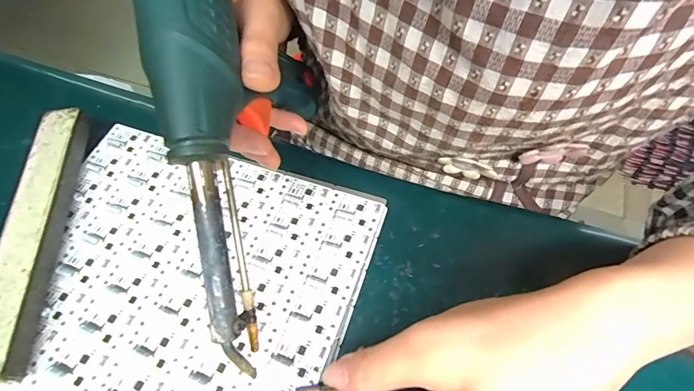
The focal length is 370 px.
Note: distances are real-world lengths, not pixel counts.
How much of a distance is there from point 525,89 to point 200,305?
21.8 centimetres

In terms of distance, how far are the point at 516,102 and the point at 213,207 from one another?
0.483 ft

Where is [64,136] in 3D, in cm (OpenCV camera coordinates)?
(-21.7, -4.5, 27.8)

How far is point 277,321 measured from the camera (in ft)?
0.730

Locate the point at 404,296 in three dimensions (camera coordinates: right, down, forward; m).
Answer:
(0.037, 0.066, 0.237)

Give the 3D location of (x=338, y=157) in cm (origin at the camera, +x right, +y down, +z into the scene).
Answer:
(-0.8, -3.4, 33.0)

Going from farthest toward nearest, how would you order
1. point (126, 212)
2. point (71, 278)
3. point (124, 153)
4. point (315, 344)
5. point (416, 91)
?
point (124, 153) → point (126, 212) → point (71, 278) → point (315, 344) → point (416, 91)

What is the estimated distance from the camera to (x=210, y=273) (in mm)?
162

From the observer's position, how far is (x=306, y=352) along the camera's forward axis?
212 mm

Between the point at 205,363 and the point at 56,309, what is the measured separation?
10.9 cm

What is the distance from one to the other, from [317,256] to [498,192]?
16.4 centimetres

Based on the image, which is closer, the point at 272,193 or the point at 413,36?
the point at 413,36

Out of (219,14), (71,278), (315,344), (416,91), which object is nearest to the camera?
(219,14)

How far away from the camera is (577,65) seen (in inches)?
5.98

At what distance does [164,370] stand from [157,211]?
0.372ft

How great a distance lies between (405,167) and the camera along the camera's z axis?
308mm

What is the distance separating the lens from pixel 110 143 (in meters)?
0.300

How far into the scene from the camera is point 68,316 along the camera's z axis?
0.749 ft

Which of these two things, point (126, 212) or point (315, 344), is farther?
point (126, 212)

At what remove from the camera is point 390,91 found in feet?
0.671

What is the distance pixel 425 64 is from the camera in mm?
183

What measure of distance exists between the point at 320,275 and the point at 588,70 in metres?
0.176

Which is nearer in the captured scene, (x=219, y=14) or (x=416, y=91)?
(x=219, y=14)
